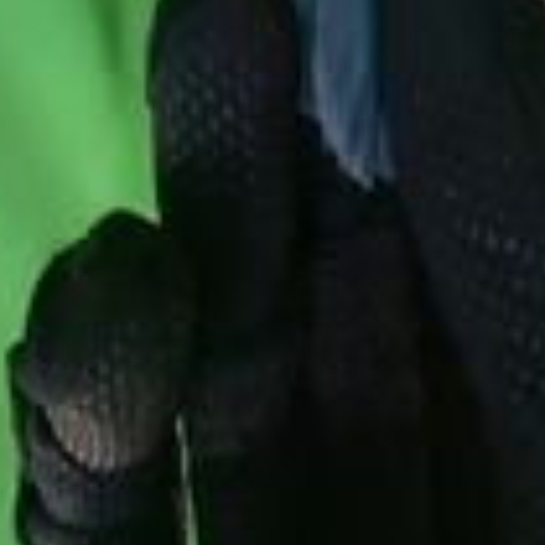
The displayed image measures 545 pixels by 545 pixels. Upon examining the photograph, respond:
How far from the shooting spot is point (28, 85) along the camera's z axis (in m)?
1.129

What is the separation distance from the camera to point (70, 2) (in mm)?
1145

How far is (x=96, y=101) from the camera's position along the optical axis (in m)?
1.188

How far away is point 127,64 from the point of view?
120.8cm
